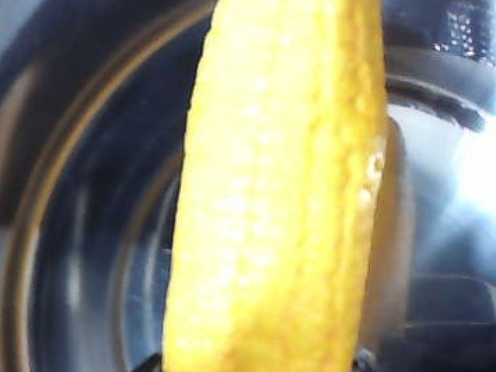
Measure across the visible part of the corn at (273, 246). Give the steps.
True size ~ 3.5 cm
Edge pixels: (174, 236), (367, 256)
Size in pixels = sqrt((367 - 174)**2 + (256 - 236)**2) = 194 px
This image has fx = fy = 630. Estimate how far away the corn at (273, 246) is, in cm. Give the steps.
Depth = focal length * true size / size in pixels = 630 * 3.5 / 194 = 11.4 cm
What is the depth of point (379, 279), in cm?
17.8
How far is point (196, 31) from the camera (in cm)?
16.8
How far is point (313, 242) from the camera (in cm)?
10.7
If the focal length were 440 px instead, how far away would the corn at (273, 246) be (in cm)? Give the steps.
Depth = focal length * true size / size in pixels = 440 * 3.5 / 194 = 7.9 cm
